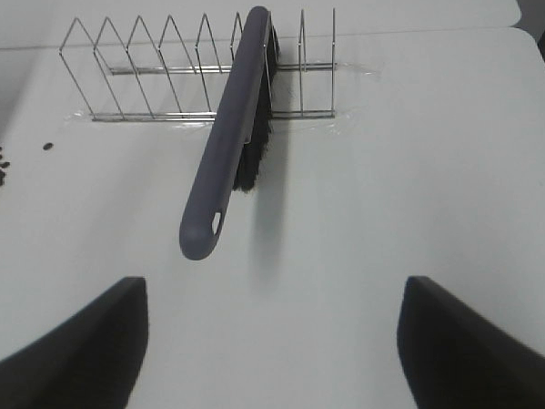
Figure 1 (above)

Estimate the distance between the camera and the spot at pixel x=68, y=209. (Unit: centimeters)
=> 49.8 cm
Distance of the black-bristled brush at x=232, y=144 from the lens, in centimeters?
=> 36.7 cm
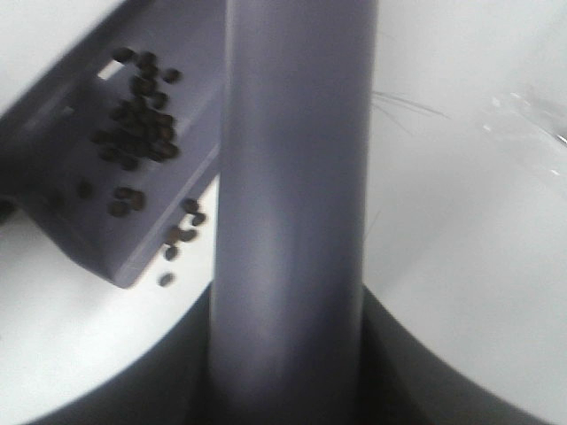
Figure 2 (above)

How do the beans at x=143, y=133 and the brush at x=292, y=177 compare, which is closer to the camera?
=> the brush
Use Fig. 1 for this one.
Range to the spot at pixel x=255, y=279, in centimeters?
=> 44.2 cm
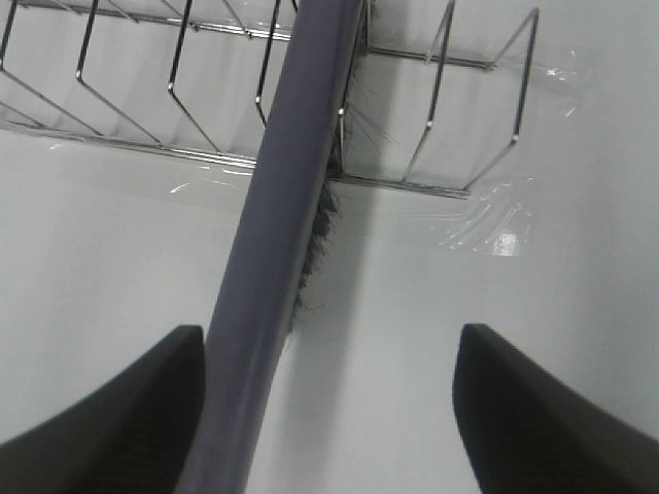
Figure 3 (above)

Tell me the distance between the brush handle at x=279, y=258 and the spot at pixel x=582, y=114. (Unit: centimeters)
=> 21.0 cm
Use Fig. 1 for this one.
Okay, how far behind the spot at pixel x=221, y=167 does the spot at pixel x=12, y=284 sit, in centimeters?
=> 10.8 cm
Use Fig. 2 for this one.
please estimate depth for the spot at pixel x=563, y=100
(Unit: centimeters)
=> 24.5 cm
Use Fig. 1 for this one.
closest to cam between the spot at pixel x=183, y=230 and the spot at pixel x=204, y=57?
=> the spot at pixel x=183, y=230
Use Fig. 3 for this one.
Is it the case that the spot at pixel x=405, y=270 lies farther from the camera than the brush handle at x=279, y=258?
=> yes
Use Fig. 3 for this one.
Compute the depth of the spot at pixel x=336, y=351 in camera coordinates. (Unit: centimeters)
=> 30.5 cm
